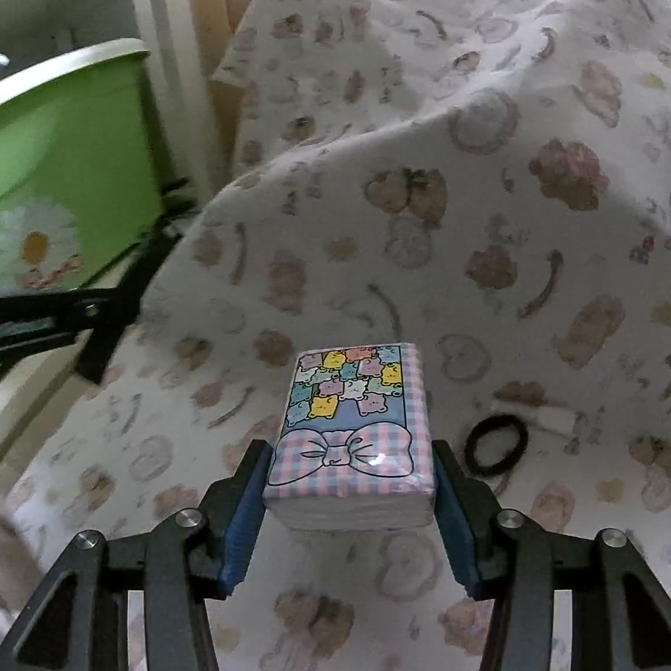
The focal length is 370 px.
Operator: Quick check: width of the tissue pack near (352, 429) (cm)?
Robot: 4.8
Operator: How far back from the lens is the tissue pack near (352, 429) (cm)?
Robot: 11.2
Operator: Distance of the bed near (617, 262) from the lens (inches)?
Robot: 4.8
